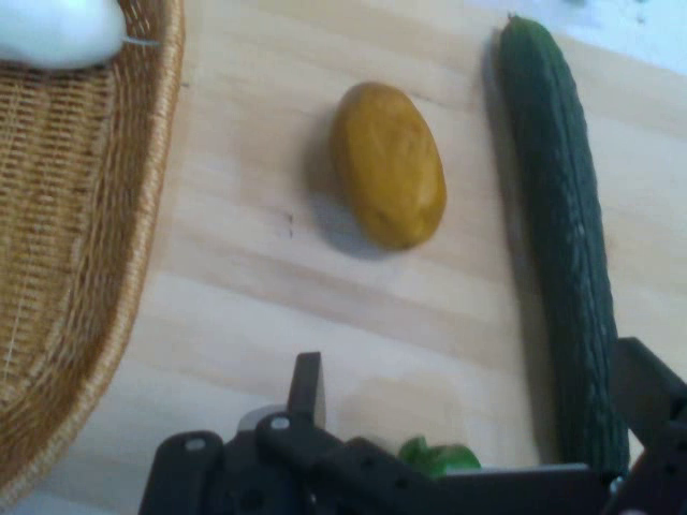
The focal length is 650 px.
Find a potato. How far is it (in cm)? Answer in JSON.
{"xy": [389, 165], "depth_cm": 32.2}
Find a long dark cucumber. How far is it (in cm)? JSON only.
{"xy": [560, 235], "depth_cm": 34.9}
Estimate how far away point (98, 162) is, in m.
0.351
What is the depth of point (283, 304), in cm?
35.4
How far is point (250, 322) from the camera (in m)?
0.349
